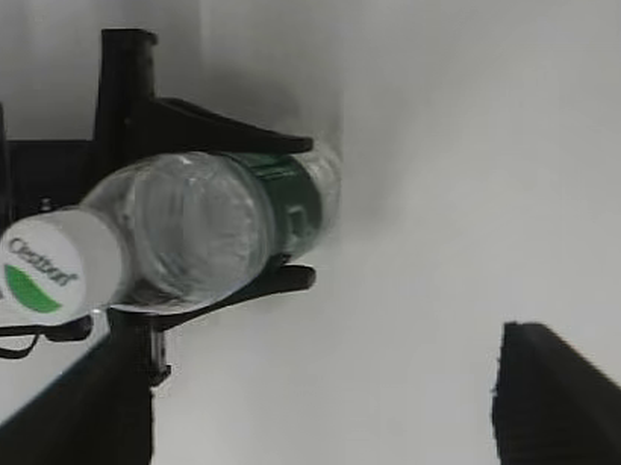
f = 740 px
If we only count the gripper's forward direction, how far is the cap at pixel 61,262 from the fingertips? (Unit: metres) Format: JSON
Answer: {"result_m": 0.101}
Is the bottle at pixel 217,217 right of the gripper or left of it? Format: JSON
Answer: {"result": "left"}
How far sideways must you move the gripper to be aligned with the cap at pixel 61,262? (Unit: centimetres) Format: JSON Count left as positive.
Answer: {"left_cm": 7.7}
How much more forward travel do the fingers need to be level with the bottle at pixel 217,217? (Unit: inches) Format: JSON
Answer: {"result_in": 6.4}
